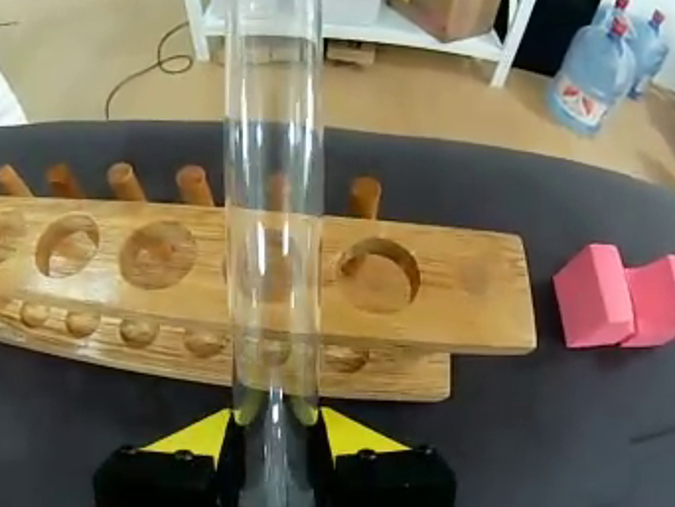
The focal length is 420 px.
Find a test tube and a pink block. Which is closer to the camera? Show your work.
Test tube: at (277, 14), depth ~ 8.3 cm
Pink block: at (597, 310), depth ~ 15.7 cm
Compare the depths: 8.3 < 15.7
Closer to the camera: test tube
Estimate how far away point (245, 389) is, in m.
0.09
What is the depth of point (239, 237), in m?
0.09
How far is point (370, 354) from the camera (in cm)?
16.6
